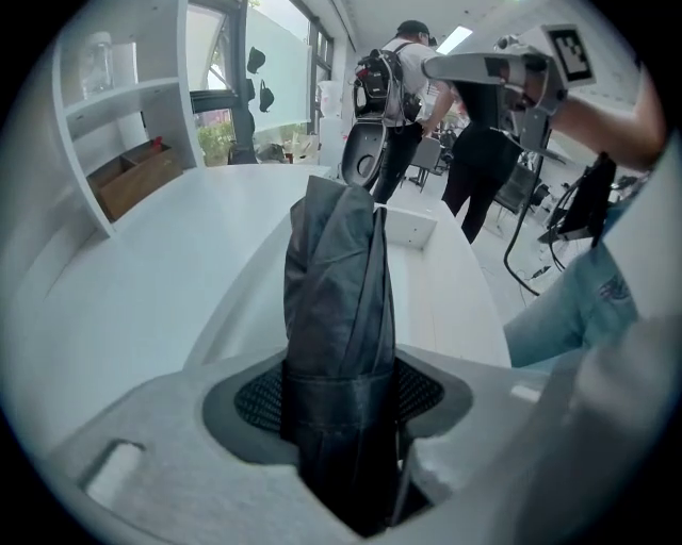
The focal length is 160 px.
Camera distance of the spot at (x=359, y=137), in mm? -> 874 millimetres
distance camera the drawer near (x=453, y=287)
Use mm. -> 197 millimetres
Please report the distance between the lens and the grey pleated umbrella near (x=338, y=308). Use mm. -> 84 millimetres
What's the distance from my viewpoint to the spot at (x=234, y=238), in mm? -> 142 millimetres
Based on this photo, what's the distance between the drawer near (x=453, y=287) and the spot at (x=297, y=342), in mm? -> 214 millimetres
